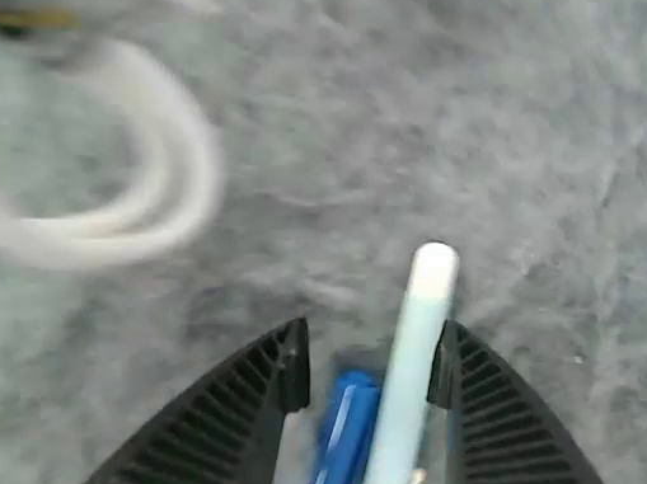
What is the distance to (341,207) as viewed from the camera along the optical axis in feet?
0.555

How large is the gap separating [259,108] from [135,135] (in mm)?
40

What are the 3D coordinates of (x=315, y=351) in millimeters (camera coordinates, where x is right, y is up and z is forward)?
(-2, -32, 168)

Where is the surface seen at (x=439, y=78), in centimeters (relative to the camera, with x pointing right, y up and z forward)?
(3.4, 4.9, 16.9)

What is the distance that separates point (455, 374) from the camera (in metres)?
0.113

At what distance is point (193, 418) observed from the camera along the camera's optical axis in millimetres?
101

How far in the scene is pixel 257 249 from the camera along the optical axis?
0.565 ft

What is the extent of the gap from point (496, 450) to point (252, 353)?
5.4 cm

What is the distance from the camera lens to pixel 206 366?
0.172 m

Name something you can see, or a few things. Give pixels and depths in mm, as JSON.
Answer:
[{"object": "blue pen", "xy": [334, 456], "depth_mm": 159}, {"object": "pale pen", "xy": [404, 374], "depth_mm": 159}]

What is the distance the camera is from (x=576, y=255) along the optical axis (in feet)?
0.522

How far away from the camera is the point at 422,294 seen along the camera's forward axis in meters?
0.159

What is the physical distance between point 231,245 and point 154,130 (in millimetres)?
43

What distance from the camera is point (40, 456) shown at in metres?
0.178

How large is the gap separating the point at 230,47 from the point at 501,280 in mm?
107
